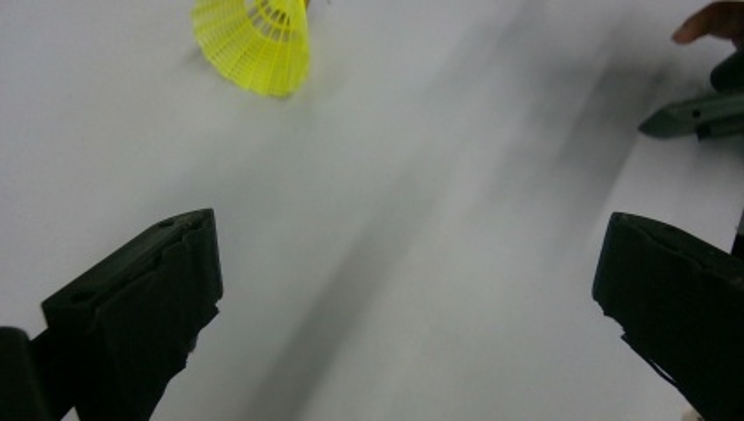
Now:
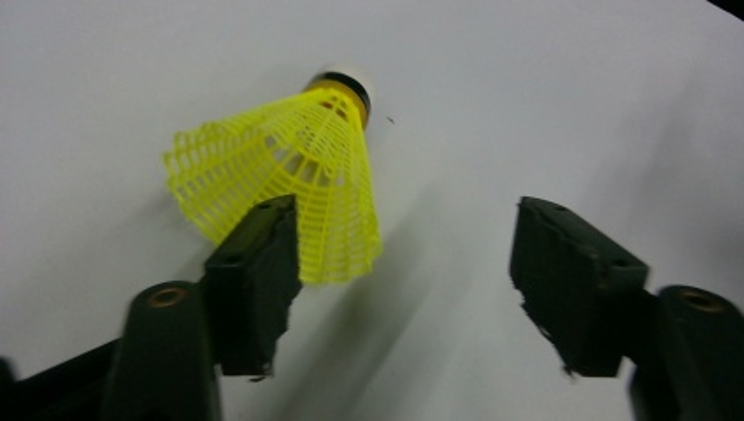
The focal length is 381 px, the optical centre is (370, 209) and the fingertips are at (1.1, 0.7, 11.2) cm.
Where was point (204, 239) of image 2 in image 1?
[218, 75]
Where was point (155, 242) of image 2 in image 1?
[190, 80]
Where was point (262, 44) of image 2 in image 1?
out of view
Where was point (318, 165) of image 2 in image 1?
[281, 31]
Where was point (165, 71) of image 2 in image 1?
out of view
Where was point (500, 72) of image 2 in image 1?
out of view
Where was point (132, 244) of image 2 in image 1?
[177, 82]
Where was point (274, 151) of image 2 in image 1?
[254, 21]
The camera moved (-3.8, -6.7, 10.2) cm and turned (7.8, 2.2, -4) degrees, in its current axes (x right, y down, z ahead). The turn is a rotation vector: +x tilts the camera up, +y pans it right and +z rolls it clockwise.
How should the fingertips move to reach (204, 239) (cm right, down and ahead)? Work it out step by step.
Same point in image 1: (218, 75)
Lens distortion: small
Without the rotation = (218, 75) rotated by (-7.8, -2.2, 4) degrees = (215, 119)
Shift in y = 119 − 239 = -120 px
Pixels from centre = 119 − 209 = -90 px
Depth = (focal length × move down − pixels from centre × move ahead) ÷ shift = (381 × (-6.7) − (-90) × 10.2) ÷ (-120) = (-2552.7 − (-918)) ÷ (-120) = -1634.7 ÷ (-120) = 13.6 cm
Right of the camera = (x − centre x) × depth ÷ focal length = (204 − 370) × 13.6 ÷ 381 = -5.9 cm
Down from the camera = (y − centre y) × depth ÷ focal length = (239 − 209) × 13.6 ÷ 381 = 1.1 cm
From the fingertips = (right, down, depth) − fingertips = (-5.9, 1.1, 13.6) − (1.1, 0.7, 11.2) = (-7.0, 0.4, 2.4) cm
Between the fingers? no
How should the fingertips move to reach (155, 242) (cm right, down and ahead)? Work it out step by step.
Same point in image 1: (190, 80)
Lens distortion: small
Without the rotation = (190, 80) rotated by (-7.8, -2.2, 4) degrees = (187, 121)
Shift in y = 121 − 242 = -121 px
Pixels from centre = 121 − 209 = -88 px
Depth = (focal length × move down − pixels from centre × move ahead) ÷ shift = (381 × (-6.7) − (-88) × 10.2) ÷ (-121) = (-2552.7 − (-897.6)) ÷ (-121) = -1655.1 ÷ (-121) = 13.7 cm
Right of the camera = (x − centre x) × depth ÷ focal length = (155 − 370) × 13.7 ÷ 381 = -7.7 cm
Down from the camera = (y − centre y) × depth ÷ focal length = (242 − 209) × 13.7 ÷ 381 = 1.2 cm
From the fingertips = (right, down, depth) − fingertips = (-7.7, 1.2, 13.7) − (1.1, 0.7, 11.2) = (-8.8, 0.5, 2.5) cm
Between the fingers? no
